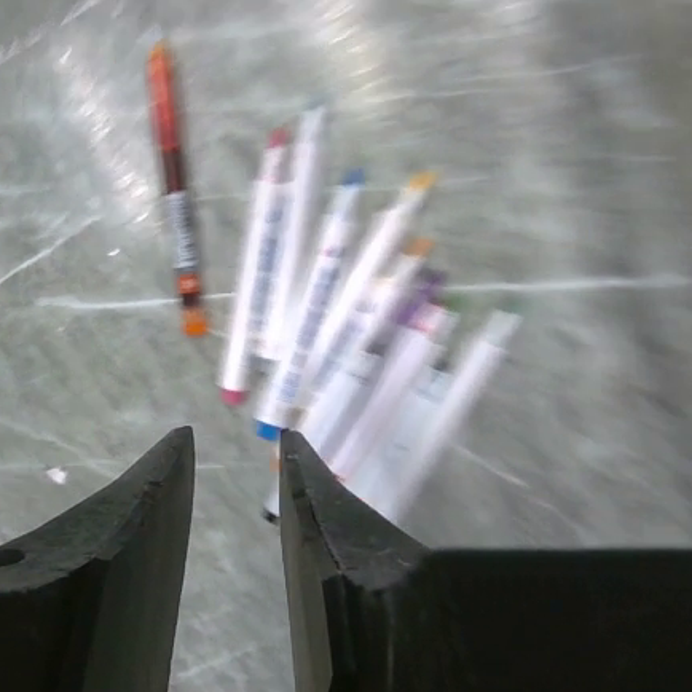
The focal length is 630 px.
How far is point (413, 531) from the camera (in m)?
0.275
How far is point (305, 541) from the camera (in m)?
0.084
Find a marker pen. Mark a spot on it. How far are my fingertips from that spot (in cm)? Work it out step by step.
Where the fingertips would meet: at (233, 444), depth ≈ 14.9 cm
Marker pen: at (260, 241), depth ≈ 25.6 cm
Forward = object depth - fingertip depth = 25.6 - 14.9 = 10.7 cm
Right of the fingertips ≈ 0.7 cm
Down from the fingertips ≈ -6.9 cm
Total distance = √(forward² + right² + down²) = √(10.7² + 0.7² + (-6.9)²) = 12.8 cm
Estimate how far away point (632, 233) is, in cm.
24.0
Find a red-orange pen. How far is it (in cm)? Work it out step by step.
Pixel: (160, 67)
Edges: (155, 46), (196, 335)
Size in pixels = √((196 - 155)² + (335 - 46)²) = 292 px
Physical size ≈ 11.7 cm
Depth = focal length · physical size / size in pixels = 630 · 11.7 / 292 = 25.2 cm
